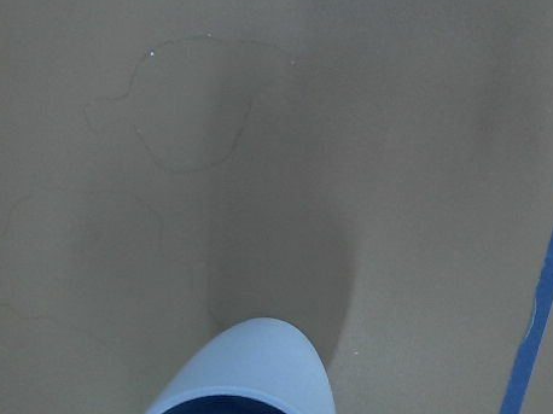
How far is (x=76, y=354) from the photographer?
0.31 meters

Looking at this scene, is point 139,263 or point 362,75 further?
point 139,263

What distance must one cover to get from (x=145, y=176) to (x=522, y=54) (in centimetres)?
19.9

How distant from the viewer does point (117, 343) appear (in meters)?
0.30

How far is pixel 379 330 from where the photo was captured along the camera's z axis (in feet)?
0.95

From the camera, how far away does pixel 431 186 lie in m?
0.28

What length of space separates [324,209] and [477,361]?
0.371 feet

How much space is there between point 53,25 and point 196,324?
0.17 metres

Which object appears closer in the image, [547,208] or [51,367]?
[547,208]

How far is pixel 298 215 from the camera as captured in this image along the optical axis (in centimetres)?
28.6

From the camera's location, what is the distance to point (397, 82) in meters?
0.27

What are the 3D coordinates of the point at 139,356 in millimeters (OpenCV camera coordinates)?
(-71, 78, 303)

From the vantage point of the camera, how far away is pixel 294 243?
11.33 inches

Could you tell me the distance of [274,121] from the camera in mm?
280

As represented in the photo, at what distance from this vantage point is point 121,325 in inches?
11.88

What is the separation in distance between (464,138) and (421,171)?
0.03 m

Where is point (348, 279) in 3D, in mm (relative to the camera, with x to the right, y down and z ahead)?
(37, 37, 288)

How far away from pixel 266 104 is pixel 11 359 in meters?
0.19

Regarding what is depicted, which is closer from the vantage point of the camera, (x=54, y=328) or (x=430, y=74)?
(x=430, y=74)

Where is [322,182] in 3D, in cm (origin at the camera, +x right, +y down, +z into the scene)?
(2.4, -1.2, 28.2)

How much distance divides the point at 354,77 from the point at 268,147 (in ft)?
0.18
